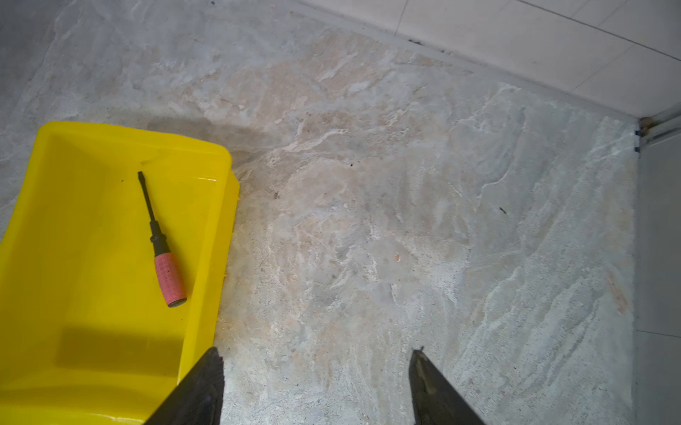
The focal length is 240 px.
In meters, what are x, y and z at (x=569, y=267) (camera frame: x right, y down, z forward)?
(0.331, 0.057, 0.331)

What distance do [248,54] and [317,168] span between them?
0.19 meters

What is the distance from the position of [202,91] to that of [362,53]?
0.24 m

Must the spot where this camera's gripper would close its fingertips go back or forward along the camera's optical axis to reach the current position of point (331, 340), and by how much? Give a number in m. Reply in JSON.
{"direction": "forward", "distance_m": 0.193}

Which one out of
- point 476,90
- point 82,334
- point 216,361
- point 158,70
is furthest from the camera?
point 476,90

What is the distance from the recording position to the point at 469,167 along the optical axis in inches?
13.64

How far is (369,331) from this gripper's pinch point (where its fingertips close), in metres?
0.22

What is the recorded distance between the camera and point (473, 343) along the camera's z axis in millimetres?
301

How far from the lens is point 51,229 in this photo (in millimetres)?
239

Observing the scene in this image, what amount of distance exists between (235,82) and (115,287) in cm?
28.8

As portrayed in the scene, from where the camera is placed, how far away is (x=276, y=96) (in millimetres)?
342

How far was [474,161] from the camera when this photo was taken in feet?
1.14

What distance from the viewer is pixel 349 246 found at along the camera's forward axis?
0.31 meters

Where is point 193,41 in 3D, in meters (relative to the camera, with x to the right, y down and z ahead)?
(-0.199, -0.246, 0.347)

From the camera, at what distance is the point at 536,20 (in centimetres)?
33.3

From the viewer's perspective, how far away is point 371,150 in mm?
339

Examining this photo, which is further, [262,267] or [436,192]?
[436,192]

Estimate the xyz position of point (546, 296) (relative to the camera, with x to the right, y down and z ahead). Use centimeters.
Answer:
(28.9, 9.2, 32.0)

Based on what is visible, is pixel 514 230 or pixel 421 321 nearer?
pixel 421 321

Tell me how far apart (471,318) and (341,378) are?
17.9cm

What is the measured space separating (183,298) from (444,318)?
311 millimetres

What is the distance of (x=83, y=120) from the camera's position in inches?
12.24

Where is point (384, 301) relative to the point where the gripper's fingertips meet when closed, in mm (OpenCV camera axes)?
(68, 43, 207)

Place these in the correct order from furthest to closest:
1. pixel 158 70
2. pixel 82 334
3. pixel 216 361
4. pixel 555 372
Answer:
pixel 158 70, pixel 555 372, pixel 82 334, pixel 216 361

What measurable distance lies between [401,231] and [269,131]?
221 millimetres

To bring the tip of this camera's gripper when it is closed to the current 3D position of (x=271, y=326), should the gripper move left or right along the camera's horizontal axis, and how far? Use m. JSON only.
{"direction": "left", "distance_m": 0.069}

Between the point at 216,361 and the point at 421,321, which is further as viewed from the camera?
the point at 421,321
